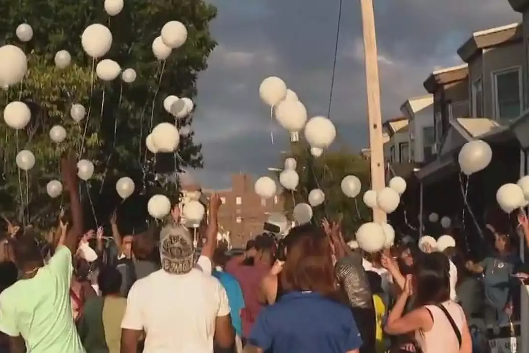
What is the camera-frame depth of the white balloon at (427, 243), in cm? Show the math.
Edge pixels: (418, 243), (437, 243)
Physical size across the view ≈ 26.0 cm
Size in pixels = 437 - 418 = 19 px
Focal length ≈ 900 px
Depth = focal length * physical size / size in pixels = 900 * 26.0 / 19 = 1231.6 cm
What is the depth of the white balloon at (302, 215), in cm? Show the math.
Edge pixels: (302, 202), (302, 224)
Physical size across the view ≈ 27.7 cm
Size in pixels = 224 - 202 = 22 px
Depth = focal length * physical size / size in pixels = 900 * 27.7 / 22 = 1133.2 cm
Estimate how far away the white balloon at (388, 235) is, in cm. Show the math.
Edge pixels: (385, 222), (389, 247)
Physical size across the view ≈ 27.9 cm
Size in pixels = sqrt((389 - 385)^2 + (247 - 222)^2) = 25 px
Depth = focal length * physical size / size in pixels = 900 * 27.9 / 25 = 1004.4 cm
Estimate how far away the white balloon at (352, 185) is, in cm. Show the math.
Edge pixels: (351, 174), (351, 197)
Physical size across the view ≈ 31.8 cm
Size in pixels = 197 - 174 = 23 px
Depth = focal length * physical size / size in pixels = 900 * 31.8 / 23 = 1244.3 cm
